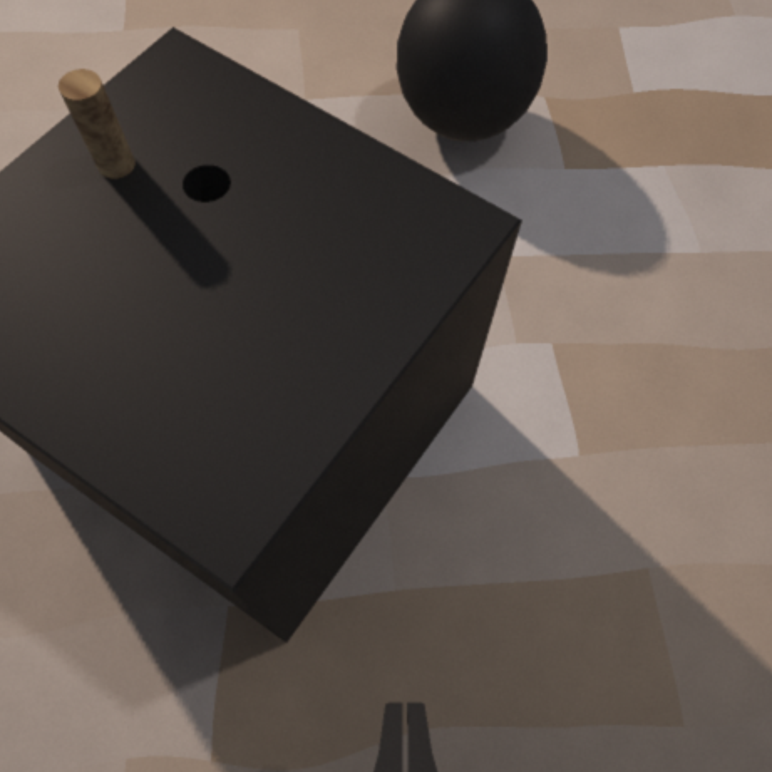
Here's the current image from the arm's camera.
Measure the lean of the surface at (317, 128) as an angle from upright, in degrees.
90 deg
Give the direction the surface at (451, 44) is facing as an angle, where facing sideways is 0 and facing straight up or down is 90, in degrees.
43 deg
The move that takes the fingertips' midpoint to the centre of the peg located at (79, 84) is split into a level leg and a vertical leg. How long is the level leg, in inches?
4 in
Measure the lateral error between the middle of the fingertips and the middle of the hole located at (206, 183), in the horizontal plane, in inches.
4 in
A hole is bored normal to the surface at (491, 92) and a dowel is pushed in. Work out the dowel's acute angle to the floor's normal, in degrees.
74 deg
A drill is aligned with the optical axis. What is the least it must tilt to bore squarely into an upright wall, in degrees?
63 deg
